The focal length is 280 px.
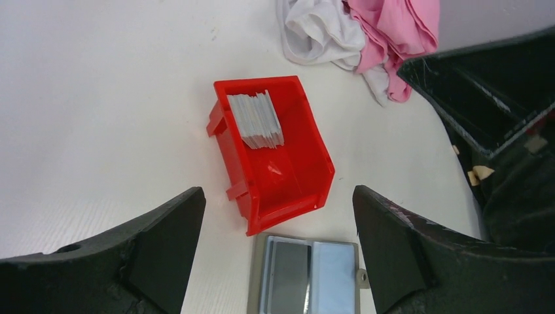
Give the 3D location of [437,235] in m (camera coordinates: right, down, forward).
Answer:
(0.045, 0.023, 0.082)

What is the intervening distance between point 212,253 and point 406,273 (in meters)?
0.292

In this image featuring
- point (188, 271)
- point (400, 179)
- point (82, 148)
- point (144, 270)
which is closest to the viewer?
point (144, 270)

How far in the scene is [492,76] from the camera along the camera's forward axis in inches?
5.97

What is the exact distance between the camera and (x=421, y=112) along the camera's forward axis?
62.1cm

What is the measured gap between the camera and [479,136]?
0.157 meters

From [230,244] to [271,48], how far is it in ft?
1.059

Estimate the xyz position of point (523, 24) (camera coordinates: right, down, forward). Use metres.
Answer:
(0.475, -0.262, 0.550)

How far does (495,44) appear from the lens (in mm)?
147

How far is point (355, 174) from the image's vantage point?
480 millimetres

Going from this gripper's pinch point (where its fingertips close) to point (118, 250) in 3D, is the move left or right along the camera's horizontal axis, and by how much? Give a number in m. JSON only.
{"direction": "left", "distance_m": 0.040}

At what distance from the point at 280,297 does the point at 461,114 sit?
0.957ft

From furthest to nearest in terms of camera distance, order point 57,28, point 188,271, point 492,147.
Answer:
point 57,28 > point 492,147 > point 188,271

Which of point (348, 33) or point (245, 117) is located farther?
point (348, 33)

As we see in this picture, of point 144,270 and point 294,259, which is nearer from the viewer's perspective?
point 144,270

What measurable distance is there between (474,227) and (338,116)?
1.268 ft

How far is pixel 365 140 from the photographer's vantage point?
0.515 m

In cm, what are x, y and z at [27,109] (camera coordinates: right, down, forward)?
(-27.0, -5.1, 29.7)

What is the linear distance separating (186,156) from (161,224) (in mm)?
277

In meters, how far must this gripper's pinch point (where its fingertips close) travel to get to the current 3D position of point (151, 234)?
0.073

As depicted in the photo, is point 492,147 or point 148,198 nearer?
point 492,147

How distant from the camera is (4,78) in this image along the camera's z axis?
0.296 metres

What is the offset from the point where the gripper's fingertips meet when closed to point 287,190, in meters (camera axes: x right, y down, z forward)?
(0.010, 0.028, 0.260)

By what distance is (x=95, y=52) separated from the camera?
1.135 ft

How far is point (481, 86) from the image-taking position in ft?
0.512

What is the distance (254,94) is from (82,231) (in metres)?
0.240

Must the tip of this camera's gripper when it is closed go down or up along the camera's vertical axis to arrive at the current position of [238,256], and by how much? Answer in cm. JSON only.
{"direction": "down", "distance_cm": 10.5}
